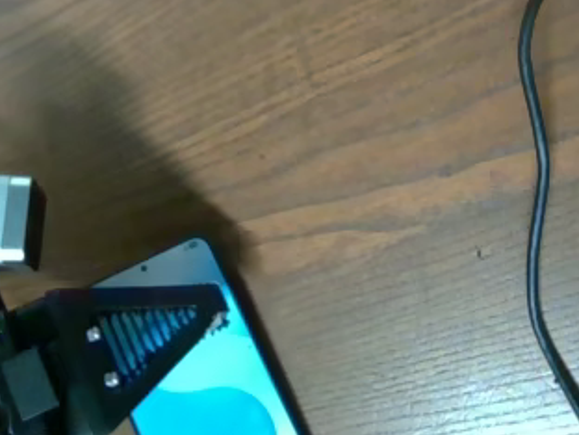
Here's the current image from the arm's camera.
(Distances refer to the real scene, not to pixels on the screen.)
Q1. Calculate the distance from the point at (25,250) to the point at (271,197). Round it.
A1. Roughly 12 centimetres.

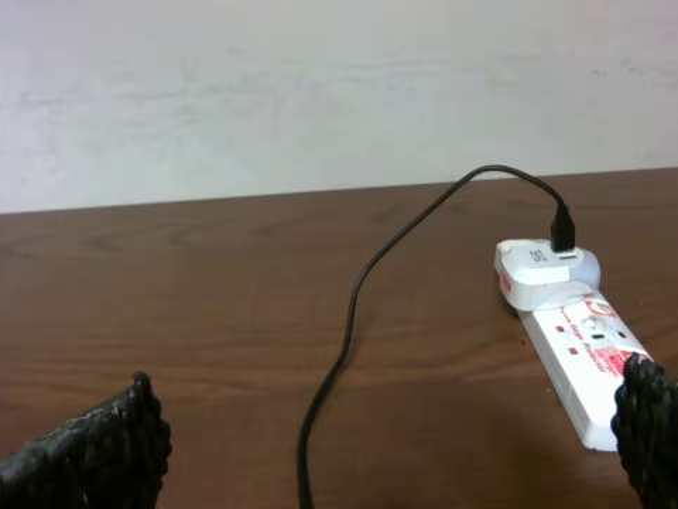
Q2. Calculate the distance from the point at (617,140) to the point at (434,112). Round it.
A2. Roughly 25 centimetres.

